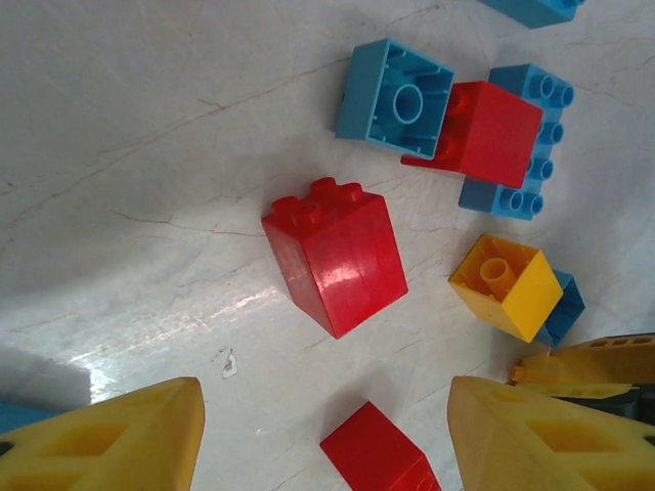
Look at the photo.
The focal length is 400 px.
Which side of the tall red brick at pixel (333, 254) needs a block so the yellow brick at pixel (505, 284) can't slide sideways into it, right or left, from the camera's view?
right
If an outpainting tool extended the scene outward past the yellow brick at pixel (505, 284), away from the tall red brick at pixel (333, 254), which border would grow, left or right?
right
